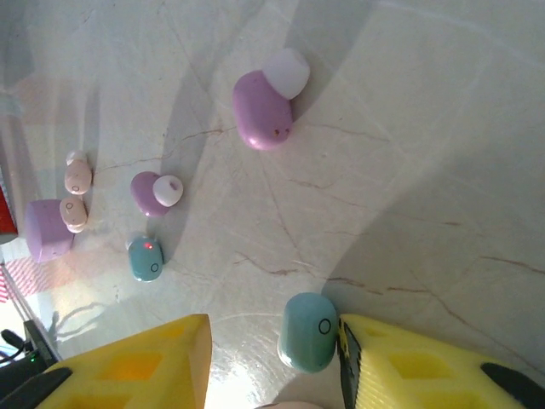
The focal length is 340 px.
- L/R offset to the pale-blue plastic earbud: 1.0cm right
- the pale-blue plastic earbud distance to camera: 9.2cm
